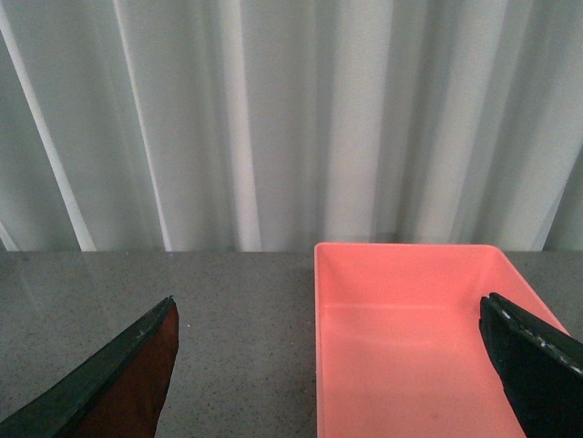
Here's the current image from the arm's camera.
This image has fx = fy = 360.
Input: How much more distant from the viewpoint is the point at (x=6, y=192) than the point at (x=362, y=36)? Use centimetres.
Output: 15.2
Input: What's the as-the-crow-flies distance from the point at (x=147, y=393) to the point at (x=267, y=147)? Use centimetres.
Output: 53.5
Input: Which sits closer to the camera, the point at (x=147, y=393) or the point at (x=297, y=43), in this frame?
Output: point at (x=147, y=393)
